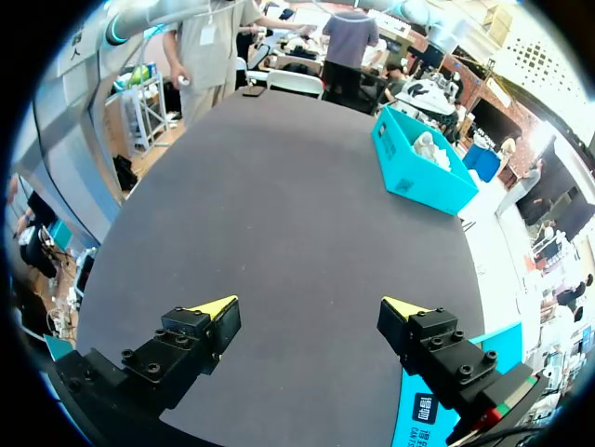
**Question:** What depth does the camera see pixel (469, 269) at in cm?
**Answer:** 43.3 cm.

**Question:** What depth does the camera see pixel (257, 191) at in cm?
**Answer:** 40.4 cm.

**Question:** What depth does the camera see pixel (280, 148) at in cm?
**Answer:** 50.8 cm.

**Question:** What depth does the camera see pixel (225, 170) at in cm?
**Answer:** 41.9 cm.

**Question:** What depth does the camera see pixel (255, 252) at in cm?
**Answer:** 32.9 cm.

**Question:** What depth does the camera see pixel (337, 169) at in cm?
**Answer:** 51.0 cm.

